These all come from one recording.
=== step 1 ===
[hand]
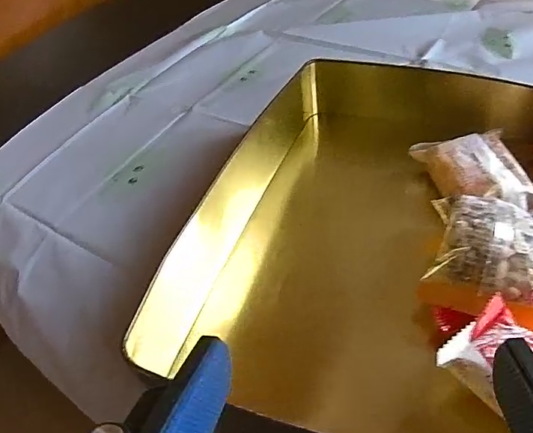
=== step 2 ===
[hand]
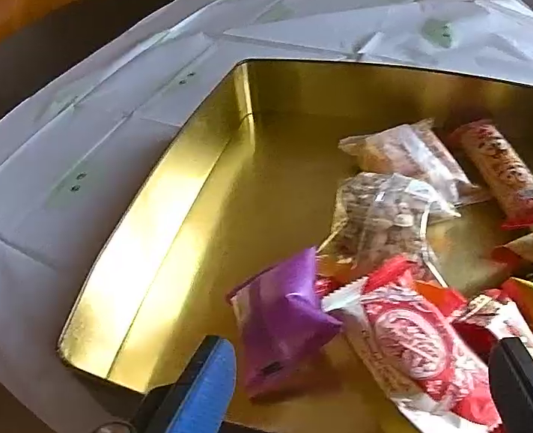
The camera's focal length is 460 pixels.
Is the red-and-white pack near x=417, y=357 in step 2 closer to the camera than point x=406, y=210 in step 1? Yes
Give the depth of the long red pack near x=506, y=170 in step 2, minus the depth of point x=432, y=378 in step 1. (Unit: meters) 0.065m
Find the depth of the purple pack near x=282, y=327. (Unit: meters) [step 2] 0.201m
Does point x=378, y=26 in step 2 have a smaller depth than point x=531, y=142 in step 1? No
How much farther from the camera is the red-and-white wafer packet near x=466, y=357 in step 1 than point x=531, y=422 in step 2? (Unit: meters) 0.098m
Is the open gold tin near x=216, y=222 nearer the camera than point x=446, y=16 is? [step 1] Yes
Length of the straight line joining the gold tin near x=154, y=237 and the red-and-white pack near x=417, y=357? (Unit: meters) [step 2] 0.166m
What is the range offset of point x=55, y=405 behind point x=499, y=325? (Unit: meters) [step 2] 0.048m
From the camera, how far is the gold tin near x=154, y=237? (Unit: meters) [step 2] 0.272m
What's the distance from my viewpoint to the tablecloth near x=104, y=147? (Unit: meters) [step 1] 0.388m
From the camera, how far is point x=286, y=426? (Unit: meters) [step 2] 0.205m
